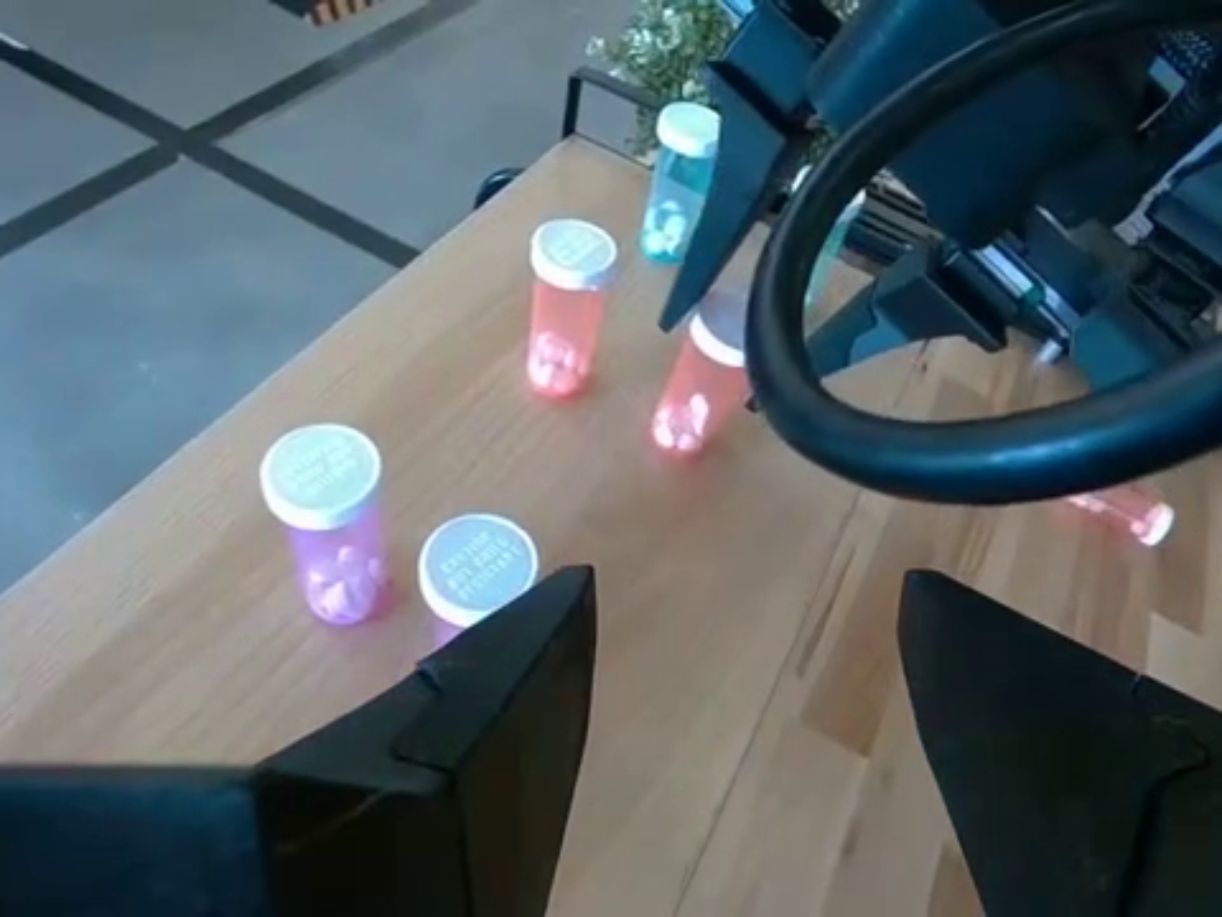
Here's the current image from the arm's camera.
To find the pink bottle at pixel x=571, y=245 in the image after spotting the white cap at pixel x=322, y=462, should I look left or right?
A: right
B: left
A: right
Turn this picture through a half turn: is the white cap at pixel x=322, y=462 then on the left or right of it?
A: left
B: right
B: right
